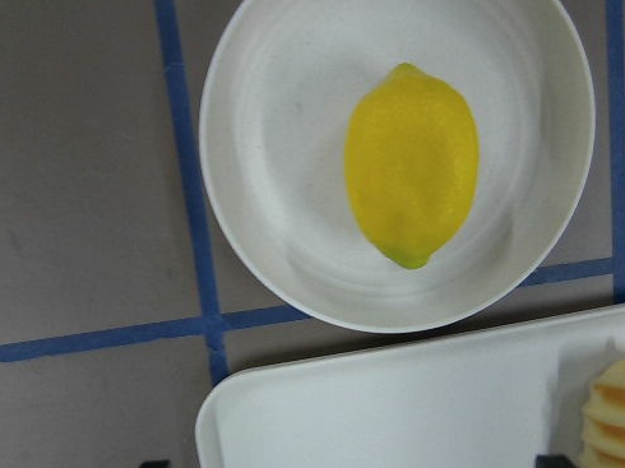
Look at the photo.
[request] Give the 3D distance separating point (433, 272) and point (274, 168). (Unit: cm)
[reply] 10.1 cm.
[request] How far back from the lens is point (433, 272) in cm?
[reply] 32.1 cm.
[request] Depth estimate for point (33, 346), please. (Unit: cm)
[reply] 31.2 cm.
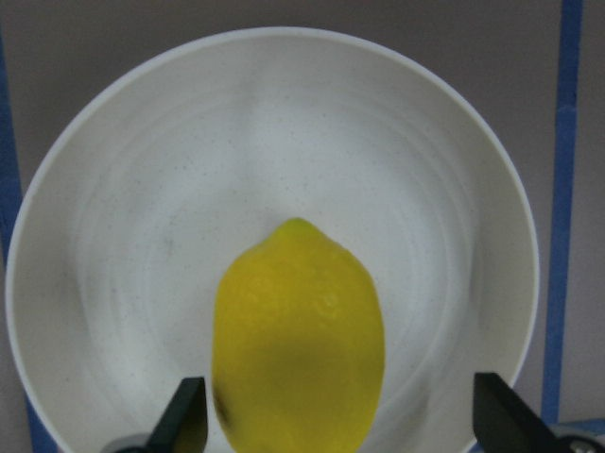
[request] Give the 3D distance separating point (341, 184) and point (157, 173). (Unit: cm)
[reply] 7.2 cm.
[request] How far back from the lens is point (250, 137) in cm?
[reply] 17.0 cm.
[request] Depth estimate for point (157, 173), please. (Unit: cm)
[reply] 16.7 cm.
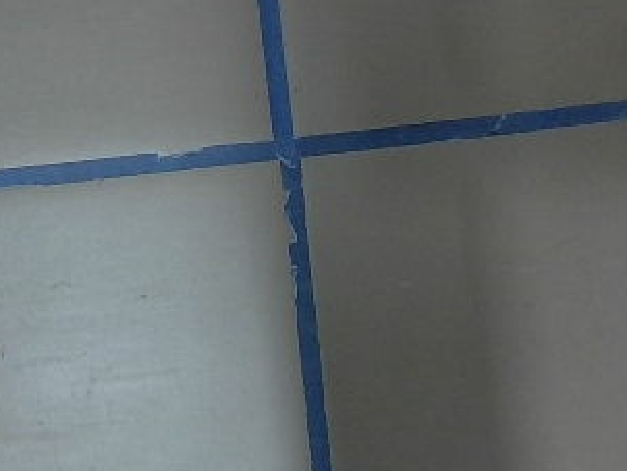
[request] Give the 3D distance separating point (505, 291) and point (77, 13). (Unit: cm)
[reply] 24.9 cm.
[request] How far back from the lens is point (505, 291) in cm?
[reply] 49.1 cm.
[request] Depth estimate for point (77, 13), please. (Unit: cm)
[reply] 45.4 cm.
